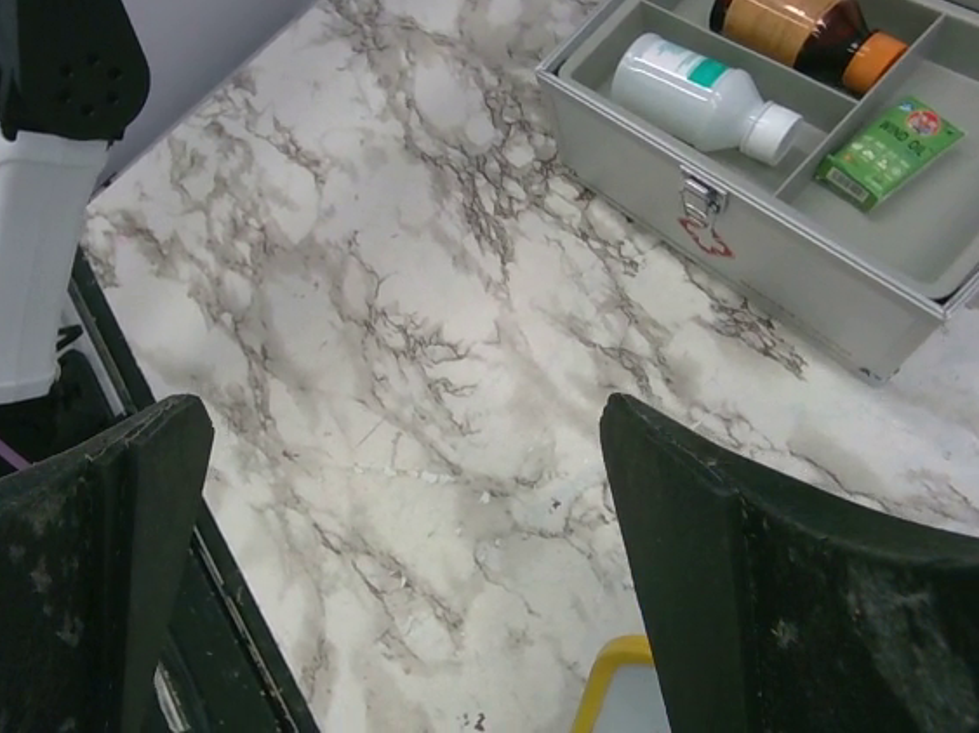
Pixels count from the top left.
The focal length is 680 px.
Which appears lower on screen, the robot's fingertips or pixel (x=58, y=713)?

pixel (x=58, y=713)

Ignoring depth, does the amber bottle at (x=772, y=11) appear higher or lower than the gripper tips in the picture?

higher

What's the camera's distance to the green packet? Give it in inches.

13.5 inches

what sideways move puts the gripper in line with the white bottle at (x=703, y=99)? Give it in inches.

6.1 inches right

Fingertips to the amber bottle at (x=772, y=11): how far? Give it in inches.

13.8 inches

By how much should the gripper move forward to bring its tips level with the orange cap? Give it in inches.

9.8 inches

